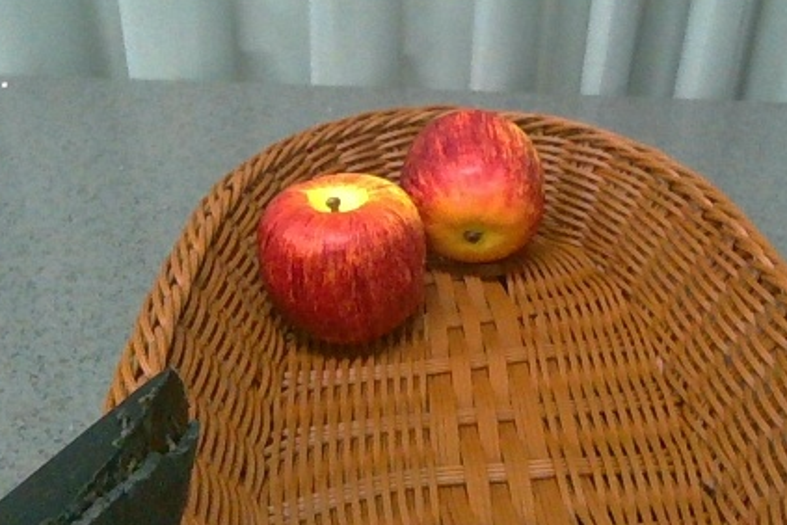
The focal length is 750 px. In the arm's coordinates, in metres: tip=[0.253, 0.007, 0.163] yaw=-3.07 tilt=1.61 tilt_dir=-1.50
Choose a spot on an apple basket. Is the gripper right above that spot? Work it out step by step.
Apple basket: pixel (568, 473)
Spot straight below the gripper: below the image
Gap right in the image: about 0.048 m
Gap up in the image: about 0.115 m
Image right, in the arm's axes = (cos(yaw), sin(yaw)) = (cos(-3.07), sin(-3.07)) = (-0.997, -0.072)
Image up, in the arm's axes = (-sin(yaw), cos(yaw)) = (0.072, -0.997)
Move = gap right * image right + gap up * image up = 0.048 * (-0.997, -0.072) + 0.115 * (0.072, -0.997) = (-0.040, -0.118) m
Goal = tip + move = (0.253, 0.007) + (-0.040, -0.118) = (0.213, -0.111) m
Length of the move = sqrt((-0.040)^2 + (-0.118)^2) = 0.125 m
Lined up (within 0.02 m)? 0.125 >= 0.02, so no
